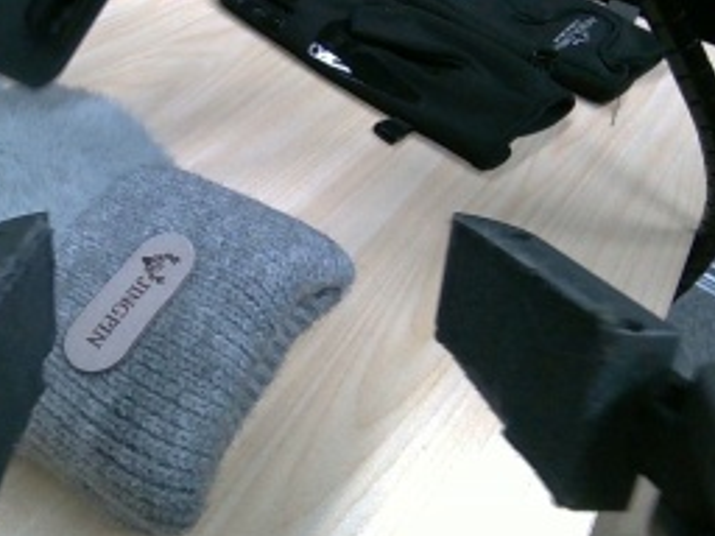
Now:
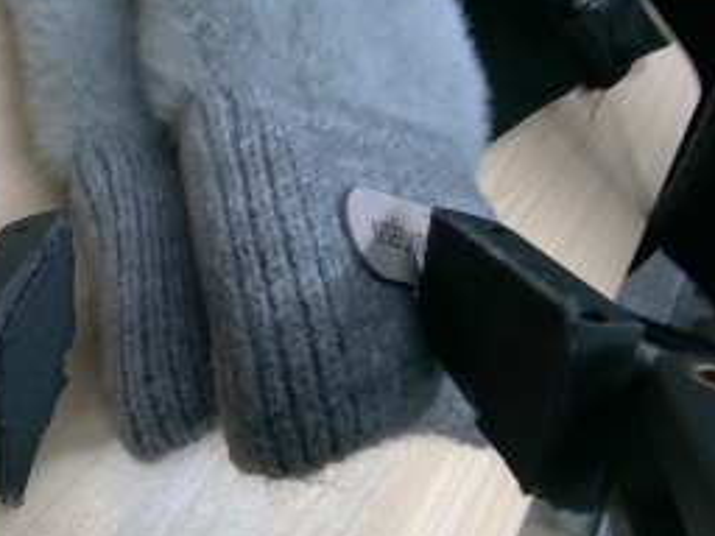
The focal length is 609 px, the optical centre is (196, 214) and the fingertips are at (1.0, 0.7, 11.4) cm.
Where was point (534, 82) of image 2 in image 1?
[522, 108]
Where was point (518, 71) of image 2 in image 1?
[504, 105]
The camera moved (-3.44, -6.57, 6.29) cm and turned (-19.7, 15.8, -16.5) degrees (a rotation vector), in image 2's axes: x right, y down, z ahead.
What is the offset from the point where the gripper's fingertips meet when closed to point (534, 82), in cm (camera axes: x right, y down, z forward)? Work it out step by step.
In image 1: (522, 108)
Lens distortion: small
With the camera's turn undone = (522, 108) rotated by (19.7, -15.8, 16.5) degrees = (396, -25)
Parallax in x = 396 - 534 = -138 px
Pixels from centre = 396 - 196 = 200 px
Depth = (focal length * move right - pixels from centre * move ahead) / parallax = (609 * (-3.44) - 200 * 6.29) / (-138) = (-2094.96 - 1258) / (-138) = -3352.96 / (-138) = 24.3 cm
Right of the camera = (x - centre x) * depth / focal length = (534 - 196) * 24.3 / 609 = 13.5 cm
Down from the camera = (y - centre y) * depth / focal length = (82 - 214) * 24.3 / 609 = -5.3 cm
From the fingertips = (right, down, depth) - fingertips = (13.5, -5.3, 24.3) - (1.0, 0.7, 11.4) = (12.5, -6.0, 12.9) cm
Between the fingers? no
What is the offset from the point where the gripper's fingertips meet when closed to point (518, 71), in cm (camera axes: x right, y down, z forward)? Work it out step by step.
In image 1: (504, 105)
Lens distortion: small
With the camera's turn undone = (504, 105) rotated by (19.7, -15.8, 16.5) degrees = (382, -35)
Parallax in x = 382 - 518 = -136 px
Pixels from centre = 382 - 196 = 186 px
Depth = (focal length * move right - pixels from centre * move ahead) / parallax = (609 * (-3.44) - 186 * 6.29) / (-136) = (-2094.96 - 1169.94) / (-136) = -3264.9 / (-136) = 24.0 cm
Right of the camera = (x - centre x) * depth / focal length = (518 - 196) * 24.0 / 609 = 12.7 cm
Down from the camera = (y - centre y) * depth / focal length = (71 - 214) * 24.0 / 609 = -5.6 cm
From the fingertips = (right, down, depth) - fingertips = (12.7, -5.6, 24.0) - (1.0, 0.7, 11.4) = (11.7, -6.3, 12.6) cm
Between the fingers? no
